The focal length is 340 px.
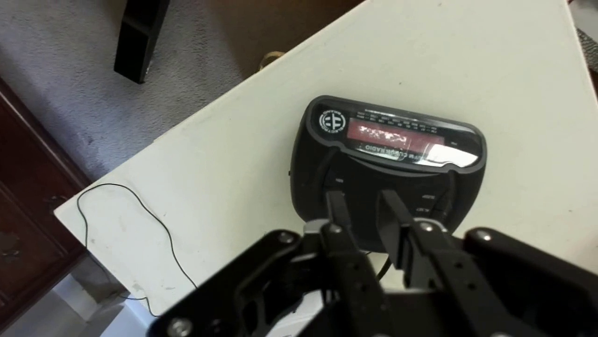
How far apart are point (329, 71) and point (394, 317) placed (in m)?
0.21

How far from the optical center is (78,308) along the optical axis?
1.30 meters

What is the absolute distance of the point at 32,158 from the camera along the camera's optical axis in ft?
3.04

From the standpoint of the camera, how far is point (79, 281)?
4.344 ft

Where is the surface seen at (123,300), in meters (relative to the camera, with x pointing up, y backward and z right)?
(-0.486, -1.285, -0.669)

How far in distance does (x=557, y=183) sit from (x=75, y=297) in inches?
61.06

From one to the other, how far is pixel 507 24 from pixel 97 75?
1037 mm

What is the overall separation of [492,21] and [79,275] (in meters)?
1.54

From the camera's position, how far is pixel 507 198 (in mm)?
288

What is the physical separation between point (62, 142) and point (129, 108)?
26.9cm

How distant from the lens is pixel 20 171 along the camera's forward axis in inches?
34.89

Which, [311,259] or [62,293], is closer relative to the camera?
[311,259]

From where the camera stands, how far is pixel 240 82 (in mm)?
926

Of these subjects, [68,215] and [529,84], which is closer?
[529,84]

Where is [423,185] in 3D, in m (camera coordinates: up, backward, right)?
(-0.011, -0.237, 0.084)

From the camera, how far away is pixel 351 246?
108 millimetres

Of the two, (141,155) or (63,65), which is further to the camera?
(63,65)

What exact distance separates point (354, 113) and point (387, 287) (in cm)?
18.7

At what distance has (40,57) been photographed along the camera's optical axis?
0.96m

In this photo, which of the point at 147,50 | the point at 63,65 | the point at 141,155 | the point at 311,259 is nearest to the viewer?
the point at 311,259

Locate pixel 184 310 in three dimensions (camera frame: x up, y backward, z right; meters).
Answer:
(-0.035, -0.087, -0.030)

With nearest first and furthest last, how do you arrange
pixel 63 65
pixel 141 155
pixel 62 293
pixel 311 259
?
1. pixel 311 259
2. pixel 141 155
3. pixel 63 65
4. pixel 62 293

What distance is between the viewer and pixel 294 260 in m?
0.12
